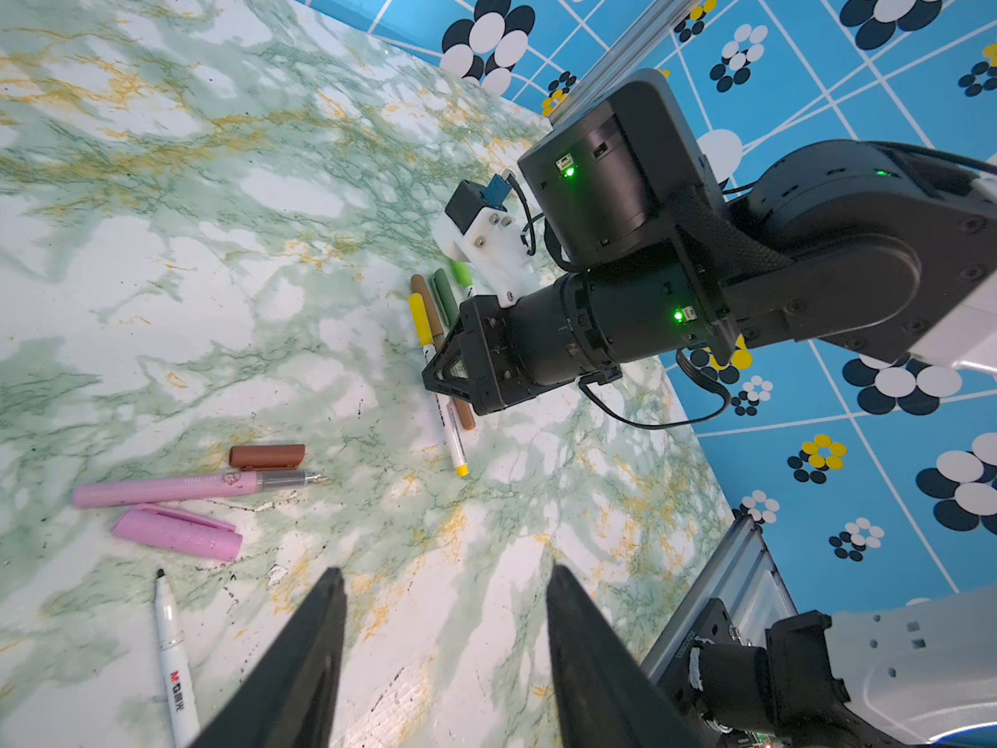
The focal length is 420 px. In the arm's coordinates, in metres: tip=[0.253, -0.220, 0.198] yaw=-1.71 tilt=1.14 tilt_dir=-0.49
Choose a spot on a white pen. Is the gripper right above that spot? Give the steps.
White pen: pixel (176, 668)
Going straight down, the gripper lands at: (228, 611)
Gap right in the picture ~ -0.019 m
Gap up in the picture ~ -0.021 m
Picture right, in the arm's axes = (cos(yaw), sin(yaw)) = (cos(-1.71), sin(-1.71)) = (-0.139, -0.990)
Picture up, in the arm's axes = (-sin(yaw), cos(yaw)) = (0.990, -0.139)
Move = gap right * picture right + gap up * picture up = -0.019 * (-0.139, -0.990) + (-0.021) * (0.990, -0.139) = (-0.018, 0.022) m
New position = tip + move = (0.253, -0.220) + (-0.018, 0.022) = (0.235, -0.198) m
Length of the move = sqrt((-0.018)**2 + 0.022**2) = 0.028 m
Lined up (within 0.02 m)? 0.028 >= 0.02, so no
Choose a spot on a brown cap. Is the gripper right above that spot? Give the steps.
Brown cap: pixel (254, 455)
Going straight down, the gripper lands at: (228, 611)
Gap right in the picture ~ -0.007 m (measured parallel to the ground, though from here the point appears right of the landing spot)
Gap up in the picture ~ 0.074 m
Picture right, in the arm's axes = (cos(yaw), sin(yaw)) = (cos(-1.71), sin(-1.71)) = (-0.139, -0.990)
Picture up, in the arm's axes = (-sin(yaw), cos(yaw)) = (0.990, -0.139)
Move = gap right * picture right + gap up * picture up = -0.007 * (-0.139, -0.990) + 0.074 * (0.990, -0.139) = (0.074, -0.003) m
New position = tip + move = (0.253, -0.220) + (0.074, -0.003) = (0.327, -0.223) m
Length of the move = sqrt(0.074**2 + (-0.003)**2) = 0.074 m
Lined up (within 0.02 m)? 0.074 >= 0.02, so no
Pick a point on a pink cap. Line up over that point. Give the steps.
Pink cap: pixel (167, 528)
Going straight down, the gripper lands at: (228, 611)
Gap right in the picture ~ -0.040 m
Gap up in the picture ~ 0.033 m
Picture right, in the arm's axes = (cos(yaw), sin(yaw)) = (cos(-1.71), sin(-1.71)) = (-0.139, -0.990)
Picture up, in the arm's axes = (-sin(yaw), cos(yaw)) = (0.990, -0.139)
Move = gap right * picture right + gap up * picture up = -0.040 * (-0.139, -0.990) + 0.033 * (0.990, -0.139) = (0.038, 0.035) m
New position = tip + move = (0.253, -0.220) + (0.038, 0.035) = (0.291, -0.185) m
Length of the move = sqrt(0.038**2 + 0.035**2) = 0.052 m
Lined up already (within 0.02 m)? 0.052 >= 0.02, so no
